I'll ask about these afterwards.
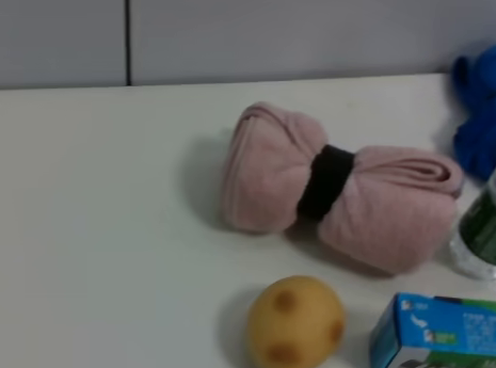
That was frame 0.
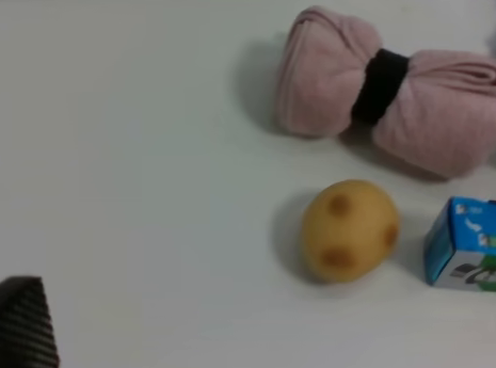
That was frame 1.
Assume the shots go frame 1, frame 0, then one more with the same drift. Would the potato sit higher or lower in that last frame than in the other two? lower
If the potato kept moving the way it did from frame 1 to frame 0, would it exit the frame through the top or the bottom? the bottom
